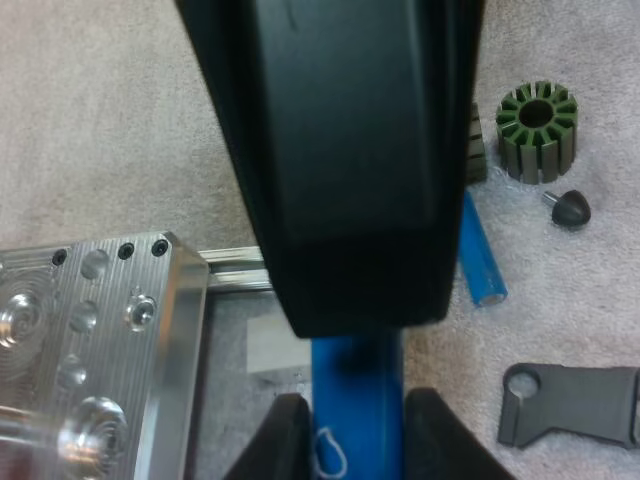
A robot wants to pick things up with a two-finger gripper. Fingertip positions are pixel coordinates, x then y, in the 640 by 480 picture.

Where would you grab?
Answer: [[531, 213], [613, 216]]

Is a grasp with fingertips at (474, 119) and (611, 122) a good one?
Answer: No

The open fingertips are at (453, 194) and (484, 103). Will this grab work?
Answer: No

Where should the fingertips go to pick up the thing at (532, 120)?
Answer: [[487, 145], [589, 136]]

